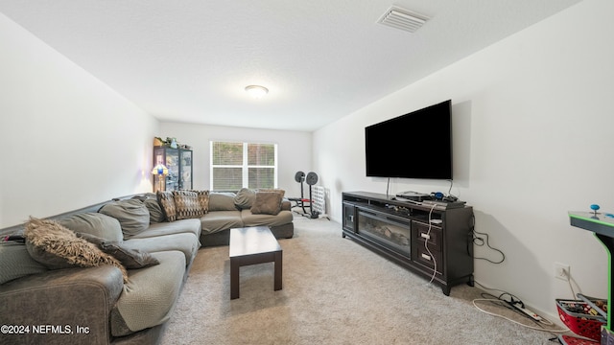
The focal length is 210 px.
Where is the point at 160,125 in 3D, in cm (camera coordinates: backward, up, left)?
(-498, 113, 349)

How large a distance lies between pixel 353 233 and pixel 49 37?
403 centimetres

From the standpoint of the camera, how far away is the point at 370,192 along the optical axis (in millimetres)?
3652

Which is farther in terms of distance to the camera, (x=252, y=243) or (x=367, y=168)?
(x=367, y=168)

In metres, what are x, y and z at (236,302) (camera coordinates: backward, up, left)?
(-1.87, -1.16, 0.63)

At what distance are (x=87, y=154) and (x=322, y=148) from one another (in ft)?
14.3

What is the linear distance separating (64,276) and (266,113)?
3.67 metres

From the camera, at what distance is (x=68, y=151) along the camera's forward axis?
217 centimetres

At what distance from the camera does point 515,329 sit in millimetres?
1539

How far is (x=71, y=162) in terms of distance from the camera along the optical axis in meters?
2.21

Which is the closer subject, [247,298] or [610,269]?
[610,269]

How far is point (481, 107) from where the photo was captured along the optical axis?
209 centimetres

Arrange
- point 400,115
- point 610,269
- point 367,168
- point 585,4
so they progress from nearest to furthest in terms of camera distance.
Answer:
point 610,269 → point 585,4 → point 400,115 → point 367,168

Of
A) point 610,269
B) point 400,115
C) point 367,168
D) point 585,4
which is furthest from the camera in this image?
point 367,168

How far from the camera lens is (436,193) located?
2281mm

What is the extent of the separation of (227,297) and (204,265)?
82 cm

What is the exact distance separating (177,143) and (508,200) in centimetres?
582

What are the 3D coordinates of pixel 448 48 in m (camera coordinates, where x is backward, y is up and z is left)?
(-2.06, 1.22, -1.39)

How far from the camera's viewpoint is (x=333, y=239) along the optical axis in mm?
3592

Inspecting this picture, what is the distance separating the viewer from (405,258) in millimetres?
2434

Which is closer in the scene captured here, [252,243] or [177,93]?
[252,243]

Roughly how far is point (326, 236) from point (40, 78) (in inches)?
152

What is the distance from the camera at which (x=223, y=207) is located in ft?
12.7
